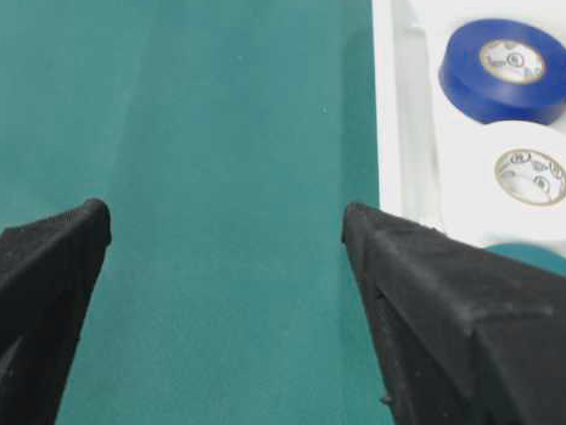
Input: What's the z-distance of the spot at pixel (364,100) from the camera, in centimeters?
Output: About 45 cm.
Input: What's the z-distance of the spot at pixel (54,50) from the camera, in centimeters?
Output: About 45 cm.
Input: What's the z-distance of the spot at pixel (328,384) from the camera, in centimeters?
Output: About 34 cm.
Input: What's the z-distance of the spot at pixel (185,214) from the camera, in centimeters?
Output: About 39 cm.
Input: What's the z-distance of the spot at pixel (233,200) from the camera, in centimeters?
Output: About 40 cm.
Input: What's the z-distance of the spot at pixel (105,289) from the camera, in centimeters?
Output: About 36 cm.
